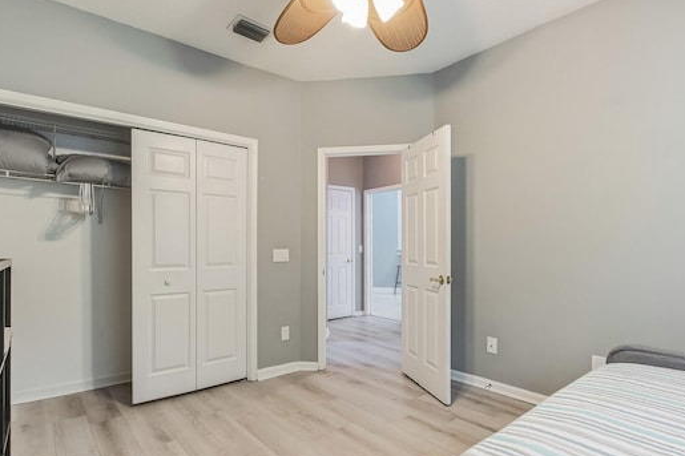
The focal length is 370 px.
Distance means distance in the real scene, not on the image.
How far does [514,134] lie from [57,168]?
3244 millimetres

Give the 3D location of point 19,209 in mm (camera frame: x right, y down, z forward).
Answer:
(-2268, -125, 2516)

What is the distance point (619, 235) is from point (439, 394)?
153 cm

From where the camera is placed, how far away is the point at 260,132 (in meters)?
3.17

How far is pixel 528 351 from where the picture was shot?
259 cm

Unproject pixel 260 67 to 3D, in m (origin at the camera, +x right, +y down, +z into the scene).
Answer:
(-0.70, -1.34, 3.14)

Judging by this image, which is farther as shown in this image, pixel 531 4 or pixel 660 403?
pixel 531 4

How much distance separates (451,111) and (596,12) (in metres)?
1.07

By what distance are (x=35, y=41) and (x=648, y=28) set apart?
357cm

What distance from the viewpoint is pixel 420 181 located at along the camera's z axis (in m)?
2.98

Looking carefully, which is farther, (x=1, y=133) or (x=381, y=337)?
(x=381, y=337)

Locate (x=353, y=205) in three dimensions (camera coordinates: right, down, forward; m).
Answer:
(0.16, -0.35, 5.99)

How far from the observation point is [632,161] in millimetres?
2199

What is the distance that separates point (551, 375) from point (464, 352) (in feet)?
2.15

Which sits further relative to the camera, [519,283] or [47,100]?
[519,283]

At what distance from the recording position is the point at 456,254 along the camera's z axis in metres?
3.07

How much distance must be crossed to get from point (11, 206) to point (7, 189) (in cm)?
12

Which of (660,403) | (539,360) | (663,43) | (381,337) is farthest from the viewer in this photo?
(381,337)

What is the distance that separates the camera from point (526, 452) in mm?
753

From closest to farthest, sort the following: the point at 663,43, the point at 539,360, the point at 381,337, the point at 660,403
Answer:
the point at 660,403 < the point at 663,43 < the point at 539,360 < the point at 381,337

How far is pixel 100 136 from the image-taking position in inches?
111

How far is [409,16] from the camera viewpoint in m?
1.76

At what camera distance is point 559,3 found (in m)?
2.39
